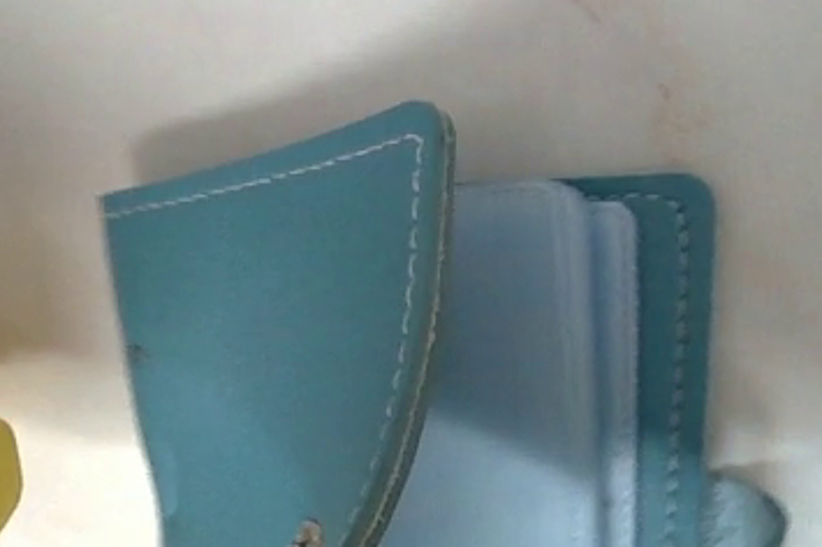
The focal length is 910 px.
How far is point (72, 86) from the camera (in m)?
0.150
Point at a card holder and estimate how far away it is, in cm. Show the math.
Location: (292, 281)
Opposite edges: (161, 502), (701, 422)
Span in pixels = √((701 - 161)² + (502 - 422)²) = 546 px
Real span ≈ 8.1 cm
Depth = focal length × real span / span in pixels = 910 × 8.1 / 546 = 13.5 cm
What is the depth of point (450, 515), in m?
0.129
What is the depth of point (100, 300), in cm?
15.9
